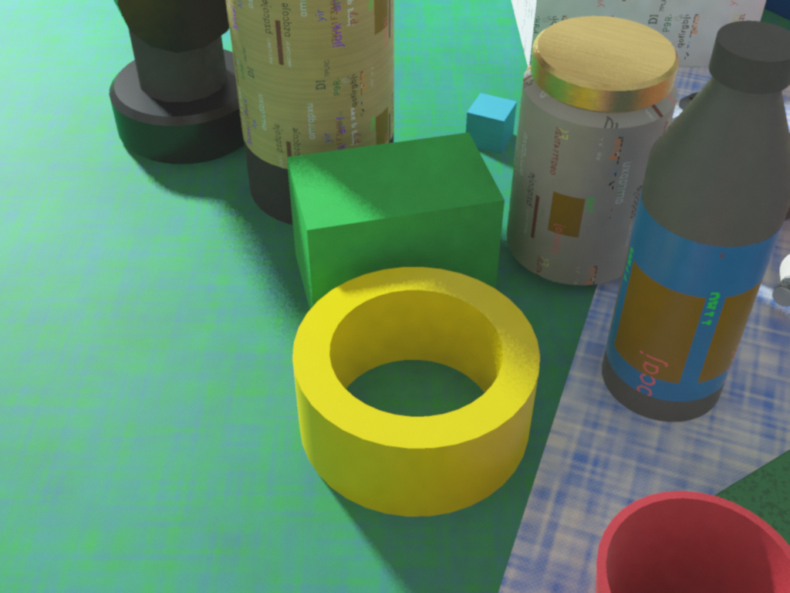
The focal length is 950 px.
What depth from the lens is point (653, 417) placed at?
1.474 feet

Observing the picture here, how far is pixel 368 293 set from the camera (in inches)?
17.44

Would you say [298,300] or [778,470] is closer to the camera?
[778,470]

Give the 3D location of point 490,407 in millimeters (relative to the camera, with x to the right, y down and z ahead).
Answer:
(39, 46, 394)

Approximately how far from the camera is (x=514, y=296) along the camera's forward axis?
512 mm

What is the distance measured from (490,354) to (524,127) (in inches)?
4.59

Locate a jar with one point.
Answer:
(586,144)

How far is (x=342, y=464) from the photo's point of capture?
40.2cm

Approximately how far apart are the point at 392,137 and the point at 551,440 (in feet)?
0.679

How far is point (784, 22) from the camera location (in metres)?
0.734

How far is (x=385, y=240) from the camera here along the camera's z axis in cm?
46.4

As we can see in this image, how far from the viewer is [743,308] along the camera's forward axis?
15.92 inches

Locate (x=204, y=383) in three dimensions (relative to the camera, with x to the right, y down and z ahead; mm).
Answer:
(-93, 42, 466)

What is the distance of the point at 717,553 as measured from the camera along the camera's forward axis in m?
0.337

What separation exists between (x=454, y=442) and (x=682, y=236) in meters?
0.122

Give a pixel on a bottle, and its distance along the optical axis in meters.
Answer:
(703, 232), 0.372 meters

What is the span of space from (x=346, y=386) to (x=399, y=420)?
0.261 ft

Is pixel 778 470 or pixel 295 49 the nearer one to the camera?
pixel 778 470

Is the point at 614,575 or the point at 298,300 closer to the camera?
the point at 614,575
